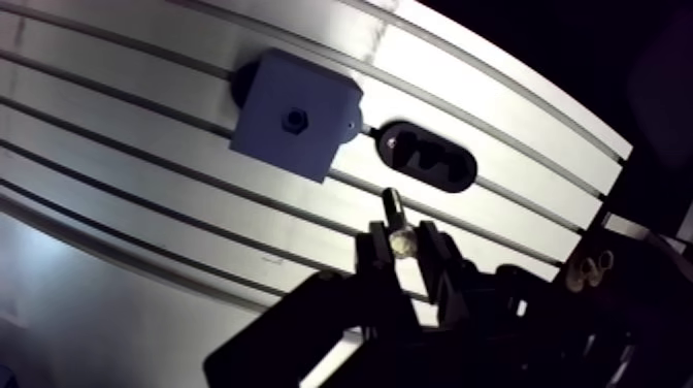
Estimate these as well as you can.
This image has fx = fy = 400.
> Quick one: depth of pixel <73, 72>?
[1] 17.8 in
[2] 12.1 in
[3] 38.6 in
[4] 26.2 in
2
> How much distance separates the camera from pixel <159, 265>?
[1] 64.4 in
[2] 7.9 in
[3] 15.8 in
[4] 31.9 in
3
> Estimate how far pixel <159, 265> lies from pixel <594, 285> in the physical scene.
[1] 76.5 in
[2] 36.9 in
1
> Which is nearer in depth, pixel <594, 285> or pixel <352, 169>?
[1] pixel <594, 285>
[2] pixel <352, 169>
2
